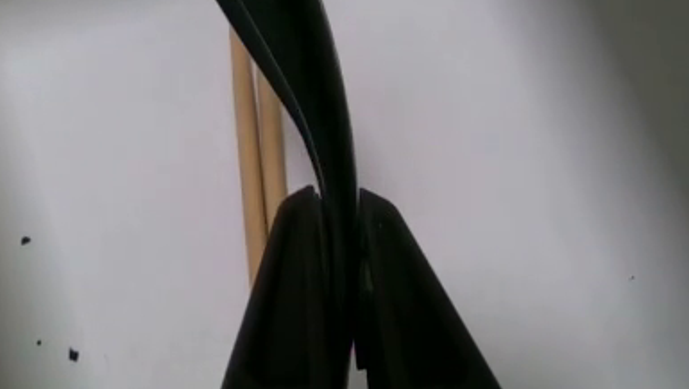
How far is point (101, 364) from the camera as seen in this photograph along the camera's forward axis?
0.174m

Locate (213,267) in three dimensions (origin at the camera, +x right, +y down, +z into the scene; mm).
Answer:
(-42, 24, 183)

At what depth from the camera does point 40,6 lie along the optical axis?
0.654ft

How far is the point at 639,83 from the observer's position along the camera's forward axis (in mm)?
214

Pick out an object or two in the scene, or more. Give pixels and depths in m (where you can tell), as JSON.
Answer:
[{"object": "spoon handle", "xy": [271, 9]}, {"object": "white drawer floor", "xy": [85, 224], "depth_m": 0.184}]

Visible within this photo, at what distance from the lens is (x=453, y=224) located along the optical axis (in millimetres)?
196

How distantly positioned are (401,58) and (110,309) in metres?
0.130

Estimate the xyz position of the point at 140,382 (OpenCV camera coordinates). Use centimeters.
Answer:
(-6.4, 5.9, 17.4)

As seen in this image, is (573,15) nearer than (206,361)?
No

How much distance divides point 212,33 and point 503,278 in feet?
0.423

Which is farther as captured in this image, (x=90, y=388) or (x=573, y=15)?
(x=573, y=15)

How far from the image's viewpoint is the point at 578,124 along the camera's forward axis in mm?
208

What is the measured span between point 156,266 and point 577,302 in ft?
0.448

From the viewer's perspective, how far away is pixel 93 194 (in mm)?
187

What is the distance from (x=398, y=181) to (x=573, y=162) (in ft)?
0.199

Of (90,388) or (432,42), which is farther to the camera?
(432,42)

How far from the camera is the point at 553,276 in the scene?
0.640ft

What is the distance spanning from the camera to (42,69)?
195 millimetres
